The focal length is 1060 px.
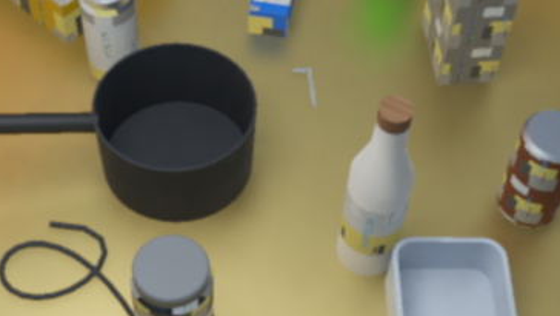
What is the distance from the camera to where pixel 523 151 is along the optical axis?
1.060 m

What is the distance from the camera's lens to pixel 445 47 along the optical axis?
47.57 inches

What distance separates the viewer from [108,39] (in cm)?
116.4

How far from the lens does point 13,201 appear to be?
3.693ft

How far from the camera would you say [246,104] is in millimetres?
1142

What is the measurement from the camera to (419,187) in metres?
1.161

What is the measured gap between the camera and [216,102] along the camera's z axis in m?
1.197
